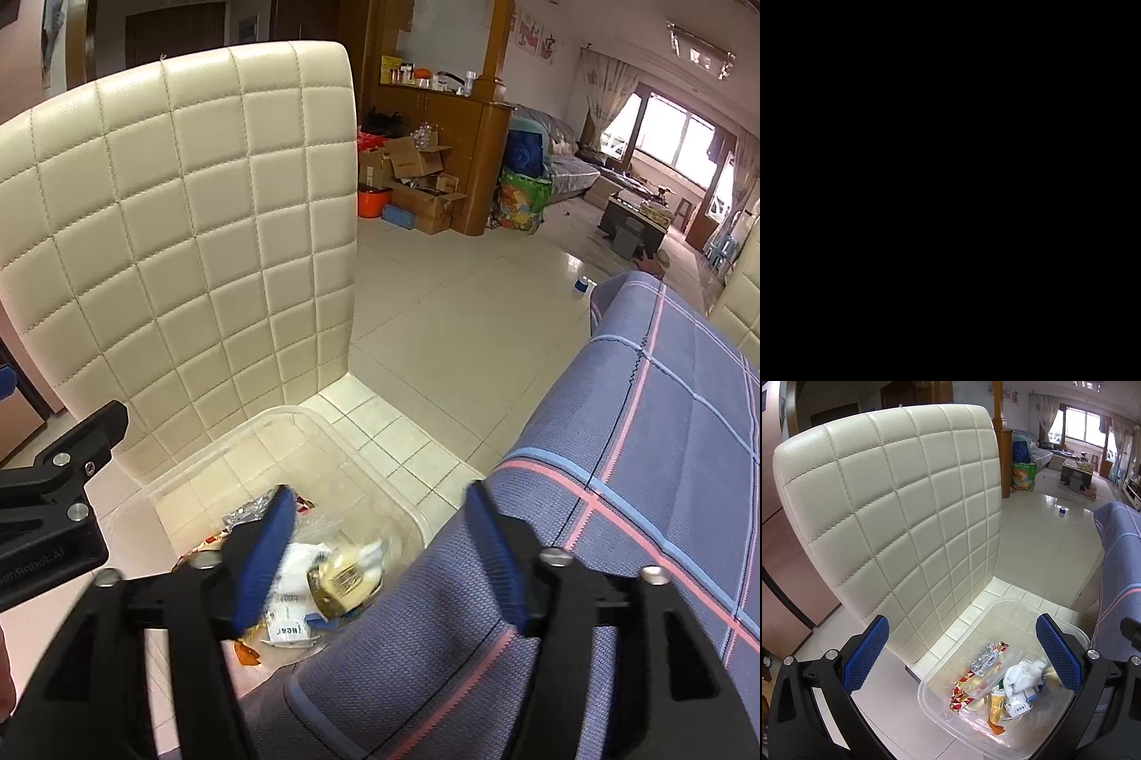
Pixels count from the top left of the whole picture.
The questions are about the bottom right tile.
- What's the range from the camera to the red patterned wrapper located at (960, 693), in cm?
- Its depth is about 29.7 cm.
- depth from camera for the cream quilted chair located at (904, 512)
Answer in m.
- That's 0.225 m.
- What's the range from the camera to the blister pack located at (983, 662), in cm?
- It's about 34.5 cm away.
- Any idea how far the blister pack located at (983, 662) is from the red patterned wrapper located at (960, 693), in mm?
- Straight line: 85 mm.
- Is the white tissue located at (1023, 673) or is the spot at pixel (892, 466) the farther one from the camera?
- The white tissue located at (1023, 673) is farther.
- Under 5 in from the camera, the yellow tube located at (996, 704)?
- no
